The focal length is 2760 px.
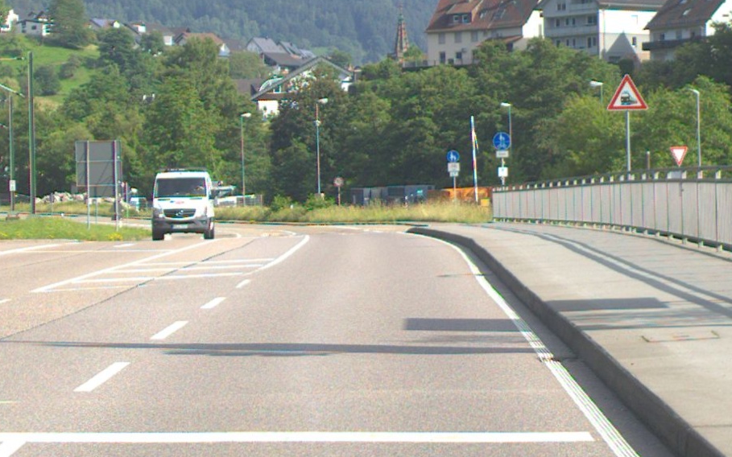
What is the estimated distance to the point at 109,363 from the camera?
71.7 feet

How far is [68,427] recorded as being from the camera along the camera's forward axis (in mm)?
16248

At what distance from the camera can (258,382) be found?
19639 mm

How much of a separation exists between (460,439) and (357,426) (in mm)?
1025

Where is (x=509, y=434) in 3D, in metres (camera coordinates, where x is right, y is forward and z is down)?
(0.82, 15.81, 1.18)

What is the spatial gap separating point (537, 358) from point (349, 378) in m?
2.33

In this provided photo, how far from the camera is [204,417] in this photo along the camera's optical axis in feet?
55.7

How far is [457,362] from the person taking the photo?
2163cm

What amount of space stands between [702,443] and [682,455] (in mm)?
661

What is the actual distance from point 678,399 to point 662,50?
41458 mm

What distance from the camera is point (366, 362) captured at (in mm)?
21672

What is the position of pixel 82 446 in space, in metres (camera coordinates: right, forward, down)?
(-1.56, 15.17, 1.19)

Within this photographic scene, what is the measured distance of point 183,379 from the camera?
65.4 feet

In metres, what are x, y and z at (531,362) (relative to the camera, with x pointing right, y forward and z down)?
(1.29, 21.53, 1.04)

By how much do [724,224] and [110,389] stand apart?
2300 centimetres

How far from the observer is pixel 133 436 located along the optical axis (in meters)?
15.7

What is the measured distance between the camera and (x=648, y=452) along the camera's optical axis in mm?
14804
